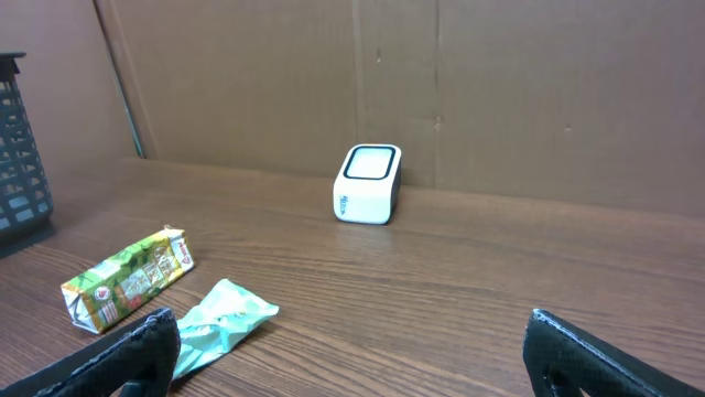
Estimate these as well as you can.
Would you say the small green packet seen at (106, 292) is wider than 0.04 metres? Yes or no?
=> Yes
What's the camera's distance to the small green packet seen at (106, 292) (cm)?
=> It's about 36.4 centimetres away.
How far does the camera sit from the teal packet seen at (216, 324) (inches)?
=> It's roughly 13.3 inches from the lens.
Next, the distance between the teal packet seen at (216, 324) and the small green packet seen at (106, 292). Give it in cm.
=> approx 12.9 centimetres
